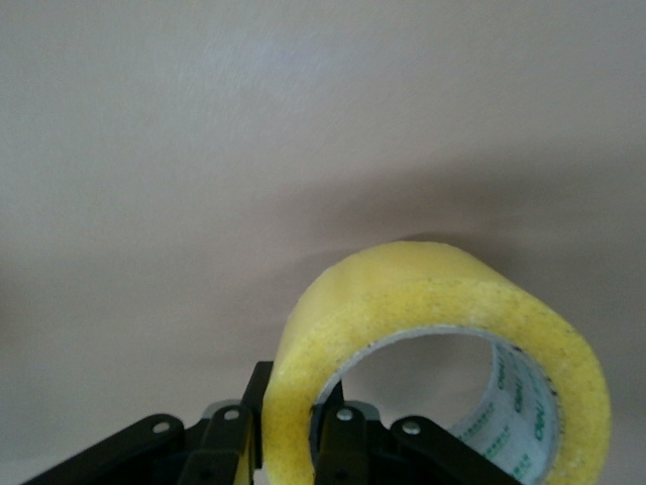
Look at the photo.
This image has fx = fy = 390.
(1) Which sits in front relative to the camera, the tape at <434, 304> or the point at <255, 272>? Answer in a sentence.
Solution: The tape at <434, 304> is nearer the lens.
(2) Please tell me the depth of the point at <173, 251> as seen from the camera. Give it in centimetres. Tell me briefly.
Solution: 21.4 centimeters or so.
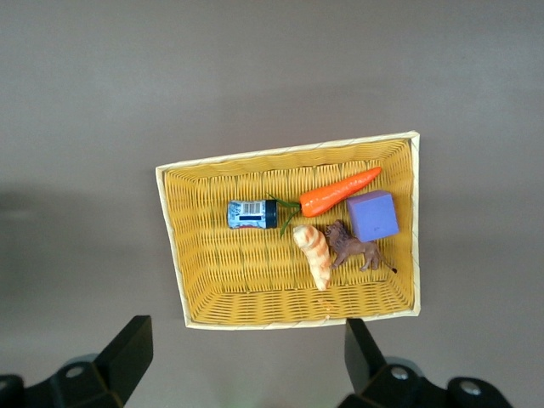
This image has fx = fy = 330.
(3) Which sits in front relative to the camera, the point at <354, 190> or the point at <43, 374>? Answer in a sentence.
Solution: The point at <354, 190> is nearer the lens.
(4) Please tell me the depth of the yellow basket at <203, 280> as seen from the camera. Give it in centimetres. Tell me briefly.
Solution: 58.7 centimeters or so.
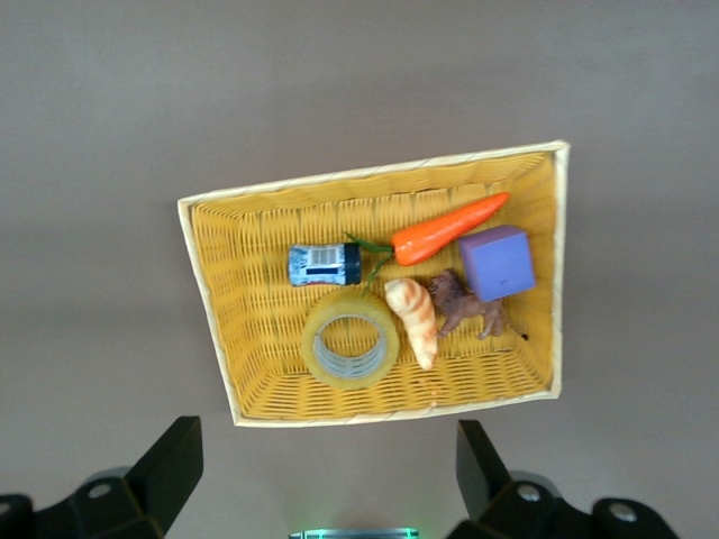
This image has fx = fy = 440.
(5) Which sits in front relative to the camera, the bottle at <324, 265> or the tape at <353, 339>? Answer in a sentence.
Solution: The bottle is nearer the lens.
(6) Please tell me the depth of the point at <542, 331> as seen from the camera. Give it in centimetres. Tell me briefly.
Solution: 49.6 centimeters or so.
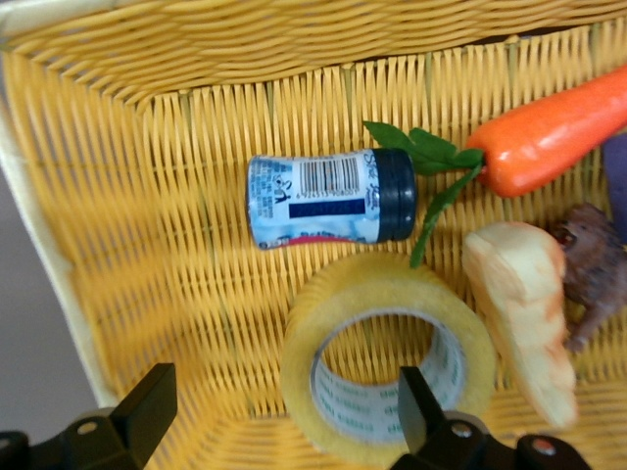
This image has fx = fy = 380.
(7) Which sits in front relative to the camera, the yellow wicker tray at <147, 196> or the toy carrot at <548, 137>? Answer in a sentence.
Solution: The toy carrot is nearer the lens.
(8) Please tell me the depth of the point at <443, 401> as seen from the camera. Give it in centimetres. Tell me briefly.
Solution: 20.9 centimeters or so.
